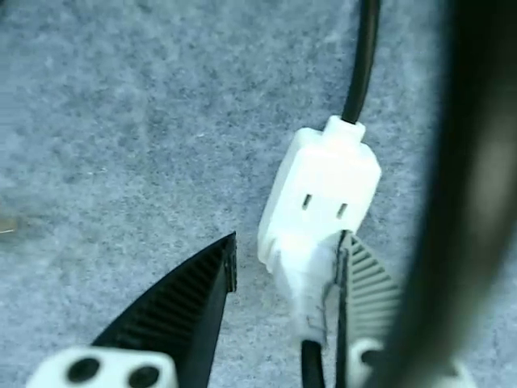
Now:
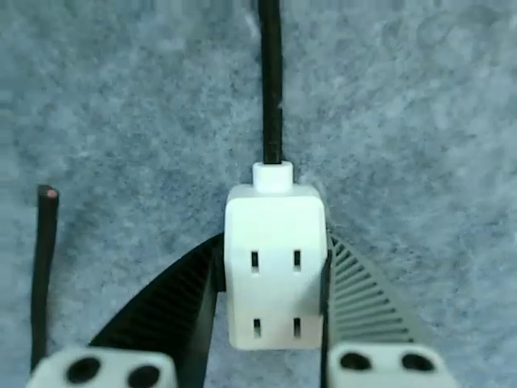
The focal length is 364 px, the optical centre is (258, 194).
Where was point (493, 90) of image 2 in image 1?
out of view
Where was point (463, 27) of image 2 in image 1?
out of view
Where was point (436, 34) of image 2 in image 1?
out of view
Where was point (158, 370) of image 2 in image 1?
on the gripper
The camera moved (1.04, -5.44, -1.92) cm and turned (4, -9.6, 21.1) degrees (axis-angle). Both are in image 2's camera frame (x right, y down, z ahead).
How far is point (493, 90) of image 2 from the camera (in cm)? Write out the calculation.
Match in image 1: out of view, so can't triangulate
Depth by eye ≈ 9.7 cm
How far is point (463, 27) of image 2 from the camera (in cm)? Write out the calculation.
Match in image 1: out of view, so can't triangulate
Depth by eye ≈ 8.9 cm
